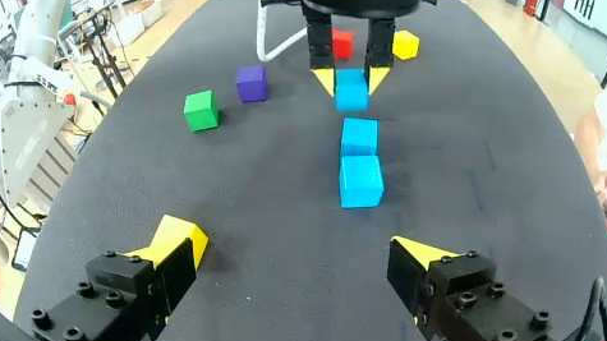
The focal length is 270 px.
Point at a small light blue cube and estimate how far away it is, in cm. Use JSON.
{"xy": [350, 82], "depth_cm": 24.8}
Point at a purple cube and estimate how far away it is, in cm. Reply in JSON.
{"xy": [251, 78], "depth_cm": 28.9}
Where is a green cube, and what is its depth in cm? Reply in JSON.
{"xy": [199, 105], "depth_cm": 26.6}
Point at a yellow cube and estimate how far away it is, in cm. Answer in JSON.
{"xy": [404, 46], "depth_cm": 33.8}
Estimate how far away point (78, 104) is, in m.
1.74
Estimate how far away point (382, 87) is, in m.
0.31
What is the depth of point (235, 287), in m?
0.17
